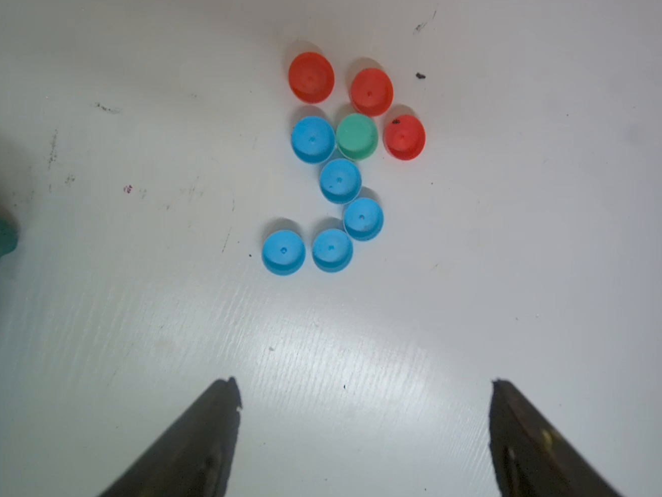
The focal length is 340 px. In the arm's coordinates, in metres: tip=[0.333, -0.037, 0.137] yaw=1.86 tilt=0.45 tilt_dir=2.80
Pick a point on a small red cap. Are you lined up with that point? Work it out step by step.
Small red cap: pixel (312, 73)
Spot straight below the gripper: (309, 268)
Gap right in the image ~ 0.003 m
Gap up in the image ~ 0.111 m
Image right, in the arm's axes = (cos(yaw), sin(yaw)) = (cos(1.86), sin(1.86)) = (-0.285, 0.958)
Image up, in the arm's axes = (-sin(yaw), cos(yaw)) = (-0.958, -0.285)
Move = gap right * image right + gap up * image up = 0.003 * (-0.285, 0.958) + 0.111 * (-0.958, -0.285) = (-0.107, -0.029) m
Goal = tip + move = (0.333, -0.037) + (-0.107, -0.029) = (0.226, -0.066) m
Distance to move = sqrt((-0.107)**2 + (-0.029)**2) = 0.111 m
Lined up (within 0.02 m)? 0.111 >= 0.02, so no
